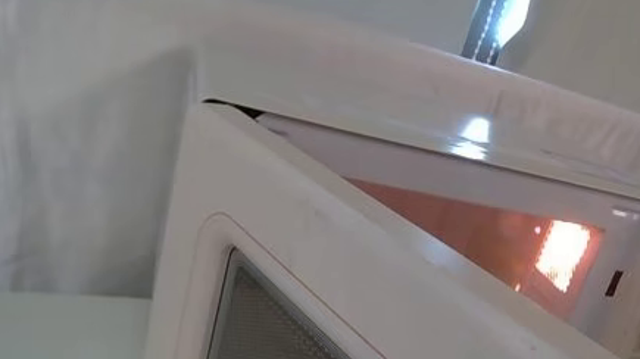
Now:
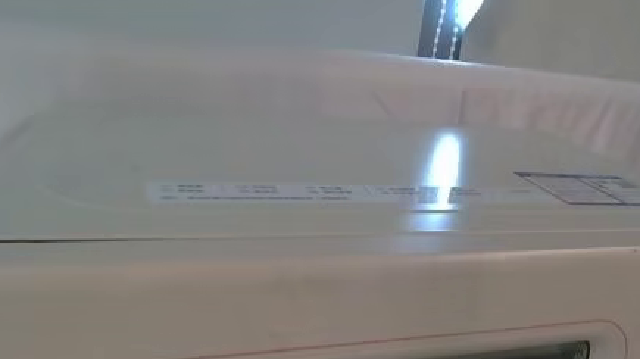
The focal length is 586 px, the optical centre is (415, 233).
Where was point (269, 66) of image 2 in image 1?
[356, 44]
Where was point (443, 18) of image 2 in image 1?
[485, 33]
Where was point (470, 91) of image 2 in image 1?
[505, 94]
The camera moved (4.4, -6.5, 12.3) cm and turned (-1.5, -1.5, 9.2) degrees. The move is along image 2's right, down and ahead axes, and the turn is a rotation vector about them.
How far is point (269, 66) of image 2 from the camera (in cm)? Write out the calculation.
Match in image 1: (356, 44)
Lens distortion: small
With the camera's turn undone = (356, 44) rotated by (1.5, 1.5, -9.2) degrees = (340, 38)
Parallax in x = 340 - 269 = 71 px
Pixels from centre = 340 - 415 = -75 px
Depth = (focal length × move right - pixels from centre × move ahead) / parallax = (586 × 4.4 - (-75) × 12.3) / 71 = (2578.4 - (-922.5)) / 71 = 3500.9 / 71 = 49.3 cm
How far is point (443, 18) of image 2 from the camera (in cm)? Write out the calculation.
Match in image 1: (485, 33)
Lens distortion: small
With the camera's turn undone = (485, 33) rotated by (1.5, 1.5, -9.2) degrees = (467, 5)
Parallax in x = 467 - 443 = 24 px
Pixels from centre = 467 - 415 = 52 px
Depth = (focal length × move right - pixels from centre × move ahead) / parallax = (586 × 4.4 - 52 × 12.3) / 24 = (2578.4 - 639.6) / 24 = 1938.8 / 24 = 80.8 cm
